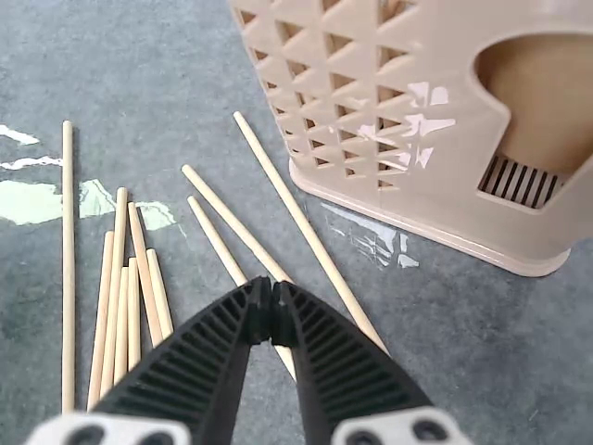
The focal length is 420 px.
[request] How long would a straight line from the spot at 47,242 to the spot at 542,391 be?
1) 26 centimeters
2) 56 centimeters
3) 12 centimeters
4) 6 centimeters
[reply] 1)
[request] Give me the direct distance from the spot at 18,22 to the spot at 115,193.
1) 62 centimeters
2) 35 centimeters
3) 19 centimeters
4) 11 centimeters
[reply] 3)
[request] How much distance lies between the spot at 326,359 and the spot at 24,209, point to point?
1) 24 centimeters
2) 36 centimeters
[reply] 1)
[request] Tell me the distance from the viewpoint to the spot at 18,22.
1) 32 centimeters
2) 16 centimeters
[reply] 1)
